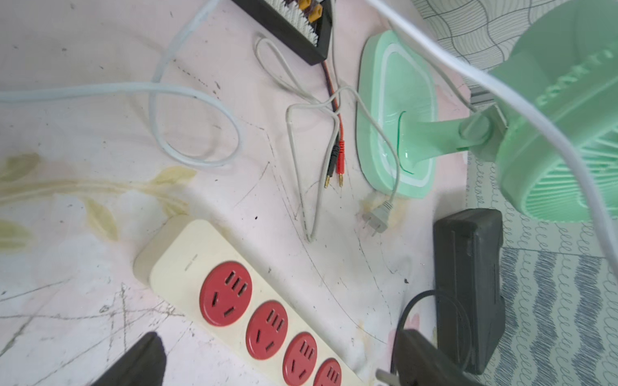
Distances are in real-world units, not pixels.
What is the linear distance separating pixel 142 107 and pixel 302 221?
0.526ft

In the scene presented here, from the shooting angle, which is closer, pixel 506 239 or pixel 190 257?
pixel 190 257

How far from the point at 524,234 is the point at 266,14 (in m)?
0.671

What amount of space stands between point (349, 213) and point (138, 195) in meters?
0.220

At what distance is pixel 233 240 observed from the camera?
20.8 centimetres

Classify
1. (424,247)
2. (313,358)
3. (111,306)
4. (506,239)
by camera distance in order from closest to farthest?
(111,306) → (313,358) → (424,247) → (506,239)

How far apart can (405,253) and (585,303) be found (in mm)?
394

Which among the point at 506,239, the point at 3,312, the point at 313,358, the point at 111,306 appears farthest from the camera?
the point at 506,239

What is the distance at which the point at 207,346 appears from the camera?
193 millimetres

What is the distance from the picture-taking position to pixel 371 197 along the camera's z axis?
0.355 meters

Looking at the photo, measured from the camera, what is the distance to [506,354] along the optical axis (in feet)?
2.000

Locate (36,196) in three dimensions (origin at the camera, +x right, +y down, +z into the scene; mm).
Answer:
(-136, 2, 123)

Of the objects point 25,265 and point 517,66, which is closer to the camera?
point 25,265

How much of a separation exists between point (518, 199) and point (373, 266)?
160 mm

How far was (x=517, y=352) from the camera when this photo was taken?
1.969 ft

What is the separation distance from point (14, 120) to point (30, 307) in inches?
3.38

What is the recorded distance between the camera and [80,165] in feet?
0.447

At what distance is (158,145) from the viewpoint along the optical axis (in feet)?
0.546

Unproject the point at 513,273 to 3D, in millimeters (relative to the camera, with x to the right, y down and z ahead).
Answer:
(426, 159, 628)

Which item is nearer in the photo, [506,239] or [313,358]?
[313,358]

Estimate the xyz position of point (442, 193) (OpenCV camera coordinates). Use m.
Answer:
(0.243, -0.001, 0.535)

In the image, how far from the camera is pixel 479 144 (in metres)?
0.320

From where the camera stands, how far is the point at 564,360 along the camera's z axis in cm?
55.6
